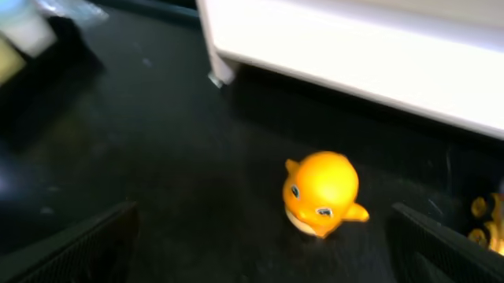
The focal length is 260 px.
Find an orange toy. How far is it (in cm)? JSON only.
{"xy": [320, 185], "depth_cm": 20.3}
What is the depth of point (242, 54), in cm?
37.3
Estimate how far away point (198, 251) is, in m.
0.311
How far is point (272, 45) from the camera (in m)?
0.379
